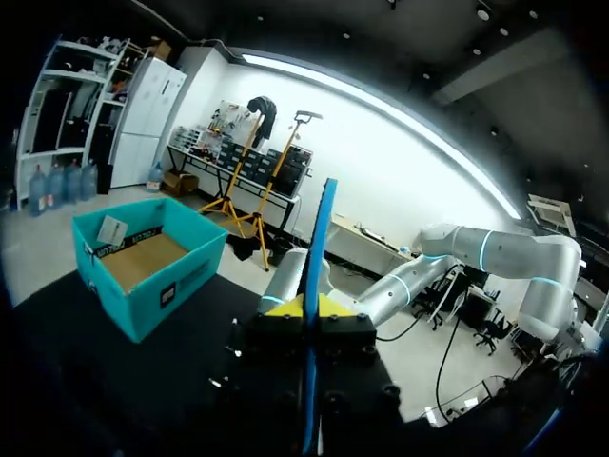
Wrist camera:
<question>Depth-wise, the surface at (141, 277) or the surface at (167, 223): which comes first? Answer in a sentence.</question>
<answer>I'd say the surface at (141, 277).</answer>
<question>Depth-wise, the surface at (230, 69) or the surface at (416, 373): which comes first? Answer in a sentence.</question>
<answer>I'd say the surface at (416, 373).</answer>
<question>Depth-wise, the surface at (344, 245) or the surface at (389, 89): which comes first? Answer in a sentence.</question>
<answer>I'd say the surface at (389, 89).</answer>
